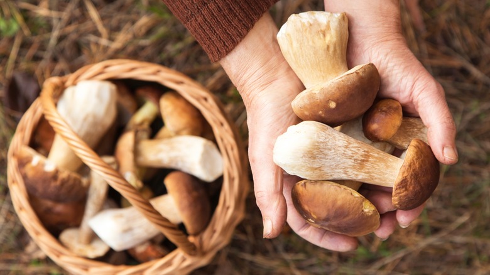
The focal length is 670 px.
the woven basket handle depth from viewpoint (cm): 67.2
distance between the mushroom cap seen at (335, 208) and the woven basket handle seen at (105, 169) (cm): 23.6
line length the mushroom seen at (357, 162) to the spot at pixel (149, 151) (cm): 29.2
